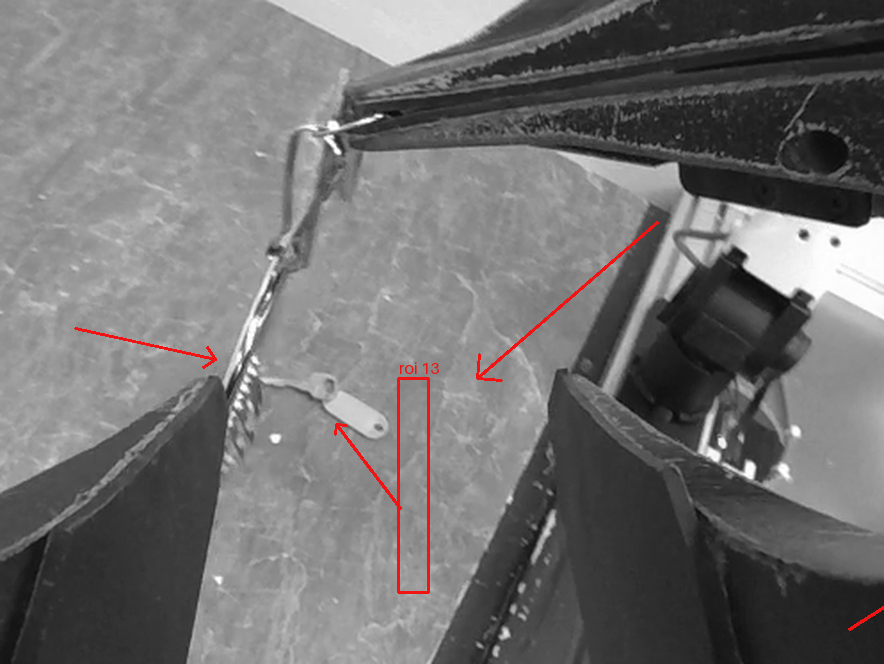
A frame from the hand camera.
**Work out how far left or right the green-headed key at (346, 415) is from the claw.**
left: 33 millimetres

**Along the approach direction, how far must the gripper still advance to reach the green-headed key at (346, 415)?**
around 188 millimetres

